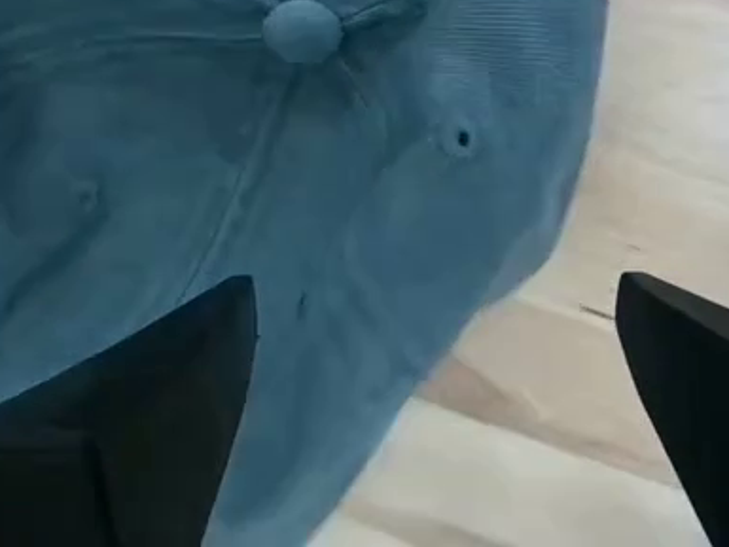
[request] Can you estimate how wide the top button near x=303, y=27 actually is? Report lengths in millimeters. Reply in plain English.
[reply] The top button near x=303, y=27 is roughly 17 millimetres across.
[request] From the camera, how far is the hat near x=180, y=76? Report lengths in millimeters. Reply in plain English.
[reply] In camera coordinates, the hat near x=180, y=76 has a depth of 164 millimetres.
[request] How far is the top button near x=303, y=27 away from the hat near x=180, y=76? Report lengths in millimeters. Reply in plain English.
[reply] A string stretched from the top button near x=303, y=27 to the hat near x=180, y=76 would measure 37 millimetres.
